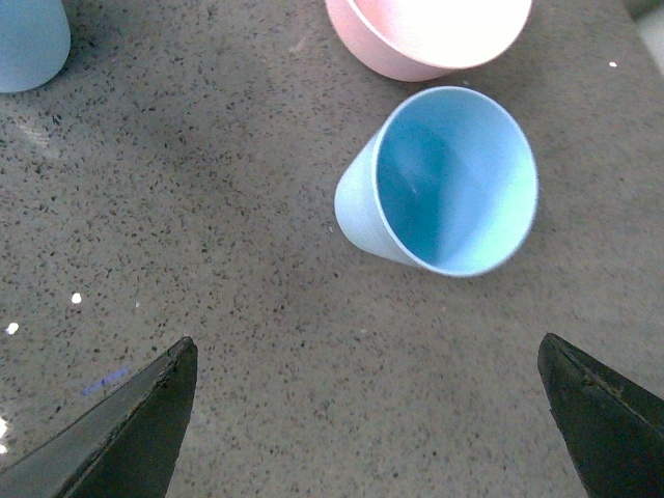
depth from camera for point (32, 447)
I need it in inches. About 7.3 in
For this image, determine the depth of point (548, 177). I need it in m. About 0.289 m
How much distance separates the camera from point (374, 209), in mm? About 160 mm
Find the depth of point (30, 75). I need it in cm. About 17.8 cm
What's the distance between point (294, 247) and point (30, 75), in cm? About 14.2 cm
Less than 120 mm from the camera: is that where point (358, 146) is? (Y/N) N
